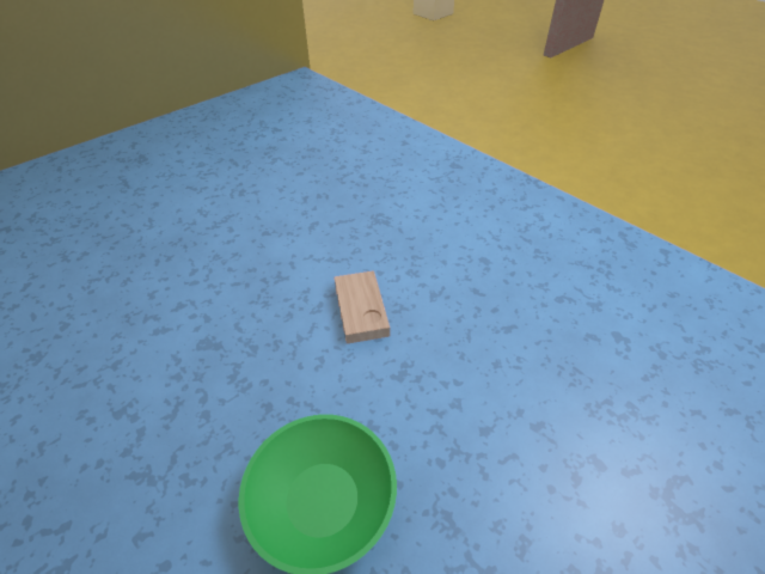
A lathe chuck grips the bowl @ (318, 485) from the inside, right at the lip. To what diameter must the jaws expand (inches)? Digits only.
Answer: 4.0
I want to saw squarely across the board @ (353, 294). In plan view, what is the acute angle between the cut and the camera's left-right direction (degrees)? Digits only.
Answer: 11
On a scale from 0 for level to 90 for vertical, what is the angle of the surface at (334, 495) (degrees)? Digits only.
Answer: 0
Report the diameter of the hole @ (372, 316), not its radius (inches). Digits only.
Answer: 0.7
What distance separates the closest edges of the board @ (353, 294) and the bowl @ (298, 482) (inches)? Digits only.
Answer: 3.6
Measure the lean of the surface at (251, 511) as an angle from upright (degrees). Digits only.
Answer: 37
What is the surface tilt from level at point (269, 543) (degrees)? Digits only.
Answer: 50
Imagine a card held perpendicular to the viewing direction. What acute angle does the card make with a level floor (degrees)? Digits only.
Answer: 44
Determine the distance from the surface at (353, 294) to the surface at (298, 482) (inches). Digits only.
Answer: 7.4
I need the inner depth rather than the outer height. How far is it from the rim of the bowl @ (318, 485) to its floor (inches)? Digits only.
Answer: 1.0
